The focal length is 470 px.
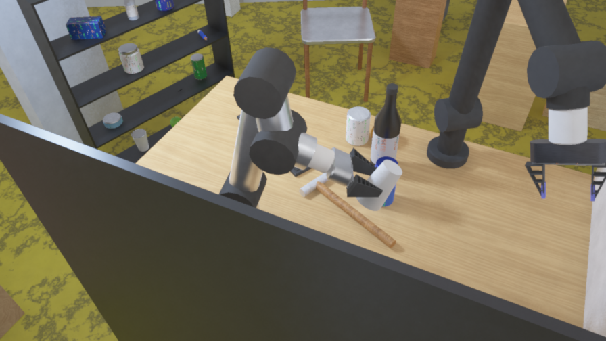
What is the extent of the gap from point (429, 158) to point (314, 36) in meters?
1.568

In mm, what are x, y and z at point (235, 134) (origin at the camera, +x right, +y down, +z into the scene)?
(-227, -120, 1598)

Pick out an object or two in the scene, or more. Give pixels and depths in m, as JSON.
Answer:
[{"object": "hammer", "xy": [346, 208], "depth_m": 1.328}, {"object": "bottle", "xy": [386, 127], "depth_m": 1.315}, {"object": "can", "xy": [358, 126], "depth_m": 1.481}, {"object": "cup", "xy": [383, 182], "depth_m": 1.005}]

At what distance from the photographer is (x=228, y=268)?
930 millimetres

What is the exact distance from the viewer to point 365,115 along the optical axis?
4.861ft

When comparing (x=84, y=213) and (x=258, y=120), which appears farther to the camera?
(x=84, y=213)

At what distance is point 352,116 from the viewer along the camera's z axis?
1481 mm

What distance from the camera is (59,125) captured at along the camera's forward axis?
2.543 meters

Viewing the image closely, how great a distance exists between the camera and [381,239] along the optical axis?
1.258 meters

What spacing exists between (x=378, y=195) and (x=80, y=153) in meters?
0.596

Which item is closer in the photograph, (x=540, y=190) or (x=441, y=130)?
(x=540, y=190)

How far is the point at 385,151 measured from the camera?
1376 millimetres

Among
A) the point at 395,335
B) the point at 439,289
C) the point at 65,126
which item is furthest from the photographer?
the point at 65,126

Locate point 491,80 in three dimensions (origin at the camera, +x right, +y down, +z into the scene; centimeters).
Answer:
(108.5, -52.0, 273.3)

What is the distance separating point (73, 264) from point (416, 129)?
1143 millimetres

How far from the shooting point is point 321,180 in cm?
140.7

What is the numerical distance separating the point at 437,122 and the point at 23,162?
108.5 centimetres

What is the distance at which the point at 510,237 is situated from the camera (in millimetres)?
1273
